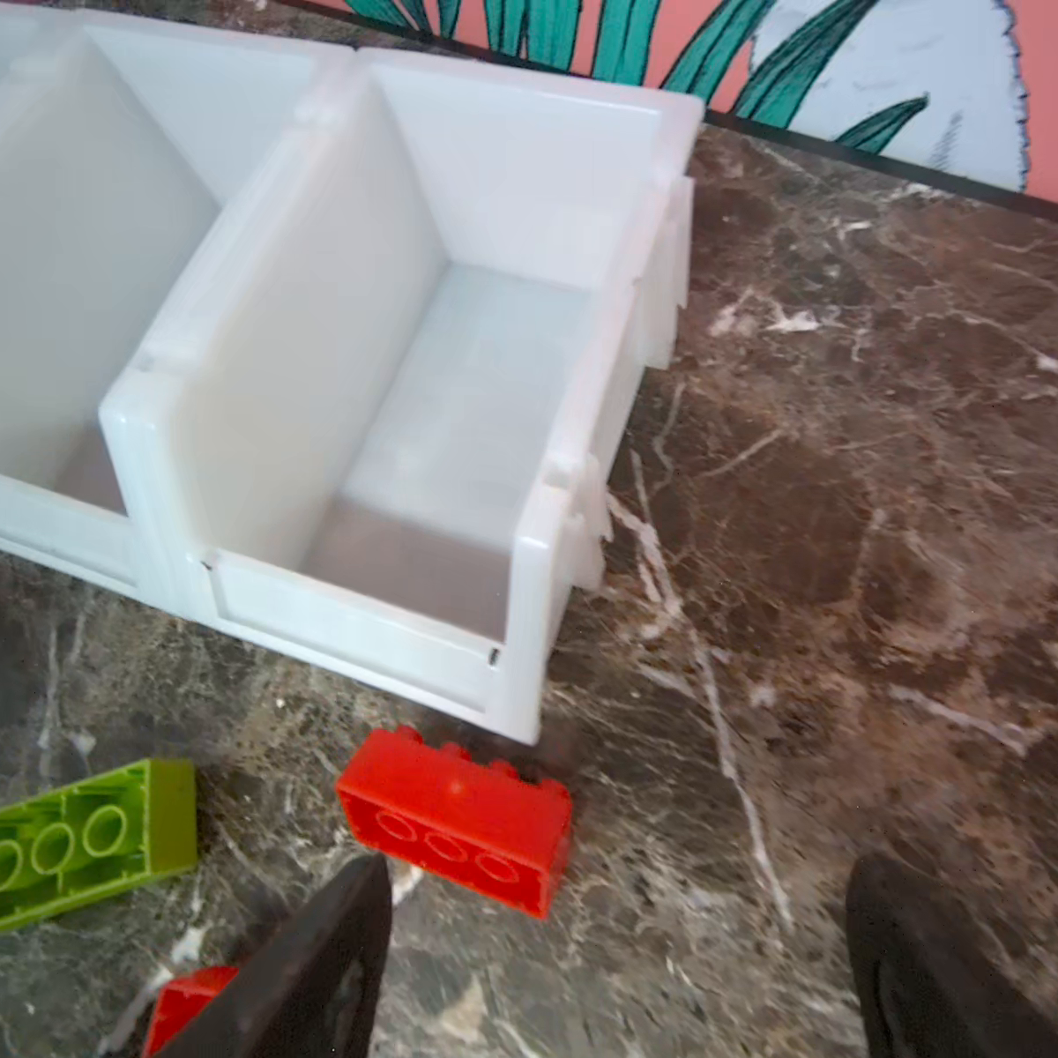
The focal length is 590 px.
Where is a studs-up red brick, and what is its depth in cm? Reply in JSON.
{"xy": [446, 813], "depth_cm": 15.9}
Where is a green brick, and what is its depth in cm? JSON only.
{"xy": [100, 835], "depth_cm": 18.2}
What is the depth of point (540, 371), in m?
0.242
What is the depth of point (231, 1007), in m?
0.064
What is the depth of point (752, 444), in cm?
22.6
